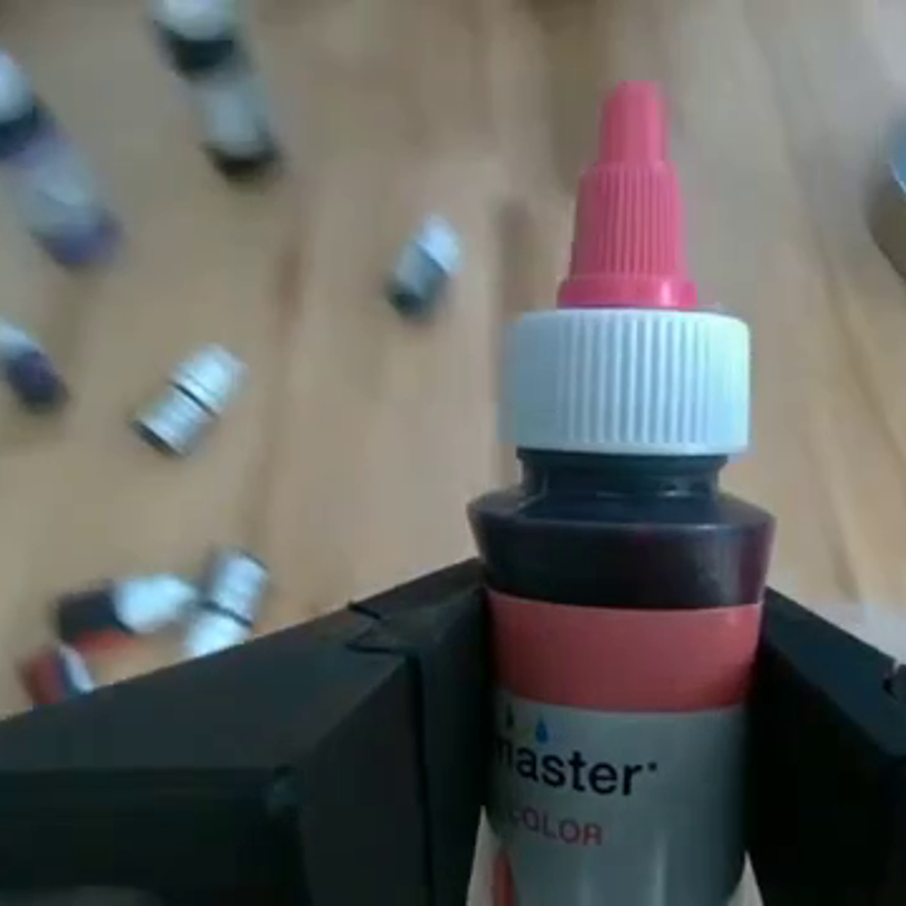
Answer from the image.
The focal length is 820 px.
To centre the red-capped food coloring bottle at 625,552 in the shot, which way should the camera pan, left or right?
Right
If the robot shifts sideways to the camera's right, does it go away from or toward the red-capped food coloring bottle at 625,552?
Toward
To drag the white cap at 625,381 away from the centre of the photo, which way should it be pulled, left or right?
Right
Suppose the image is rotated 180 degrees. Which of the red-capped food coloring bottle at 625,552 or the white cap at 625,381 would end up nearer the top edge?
The red-capped food coloring bottle
